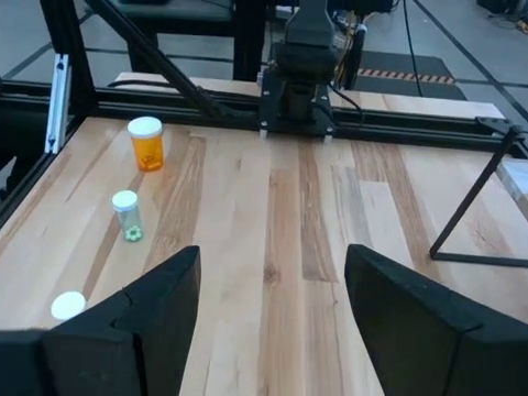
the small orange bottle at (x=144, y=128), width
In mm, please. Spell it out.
thirty-nine millimetres

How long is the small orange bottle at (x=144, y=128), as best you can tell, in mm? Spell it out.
seventy-six millimetres

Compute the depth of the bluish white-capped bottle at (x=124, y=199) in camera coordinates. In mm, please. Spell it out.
three hundred eighty-seven millimetres

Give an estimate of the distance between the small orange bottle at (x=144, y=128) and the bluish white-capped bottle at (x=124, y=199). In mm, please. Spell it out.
one hundred thirty-eight millimetres

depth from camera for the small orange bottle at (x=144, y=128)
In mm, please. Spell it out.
four hundred eighty-five millimetres

